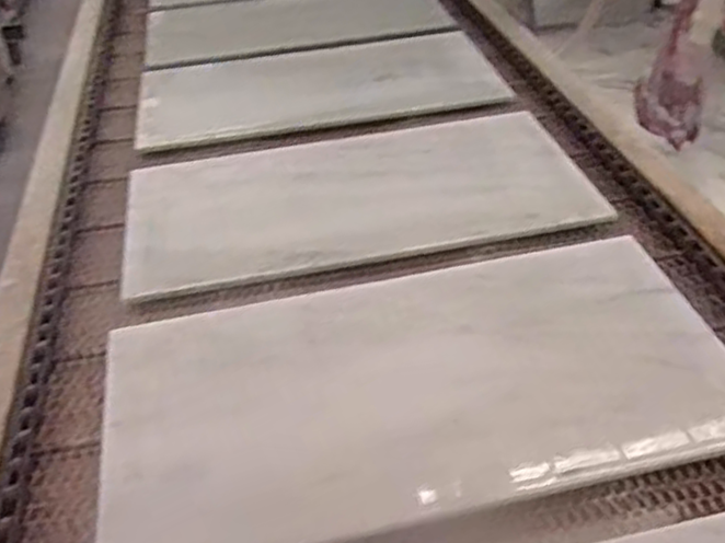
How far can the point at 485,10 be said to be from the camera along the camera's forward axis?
1.52m

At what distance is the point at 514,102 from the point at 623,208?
322 millimetres

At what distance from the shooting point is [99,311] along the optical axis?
85.8 cm

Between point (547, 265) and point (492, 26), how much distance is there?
792 mm

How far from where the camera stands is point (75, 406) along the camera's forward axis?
2.462 ft

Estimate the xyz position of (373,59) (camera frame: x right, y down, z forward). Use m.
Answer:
(0.019, -0.341, 1.224)

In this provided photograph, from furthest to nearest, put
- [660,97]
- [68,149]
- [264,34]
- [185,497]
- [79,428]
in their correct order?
[660,97], [264,34], [68,149], [79,428], [185,497]

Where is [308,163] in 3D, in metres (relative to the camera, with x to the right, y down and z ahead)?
(-0.074, -0.148, 1.043)

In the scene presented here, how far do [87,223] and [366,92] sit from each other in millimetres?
490

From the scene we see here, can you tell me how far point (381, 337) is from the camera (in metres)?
0.77

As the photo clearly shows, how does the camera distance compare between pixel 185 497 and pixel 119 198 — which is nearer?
pixel 185 497

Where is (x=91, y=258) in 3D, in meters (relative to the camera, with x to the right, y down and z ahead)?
(-0.335, -0.016, 0.941)

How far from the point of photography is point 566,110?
115.3cm

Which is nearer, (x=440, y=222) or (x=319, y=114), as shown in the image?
(x=440, y=222)

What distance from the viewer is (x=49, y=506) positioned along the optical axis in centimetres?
66.1

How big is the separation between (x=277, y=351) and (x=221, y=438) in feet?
0.39

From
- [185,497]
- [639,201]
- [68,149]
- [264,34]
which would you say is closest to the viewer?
[185,497]

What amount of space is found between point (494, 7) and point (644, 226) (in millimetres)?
756

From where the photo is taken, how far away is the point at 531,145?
1.04 m

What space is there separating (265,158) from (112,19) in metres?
0.71

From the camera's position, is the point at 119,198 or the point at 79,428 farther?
the point at 119,198

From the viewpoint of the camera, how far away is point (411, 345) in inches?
30.19

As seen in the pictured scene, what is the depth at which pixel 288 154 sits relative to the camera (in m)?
1.06
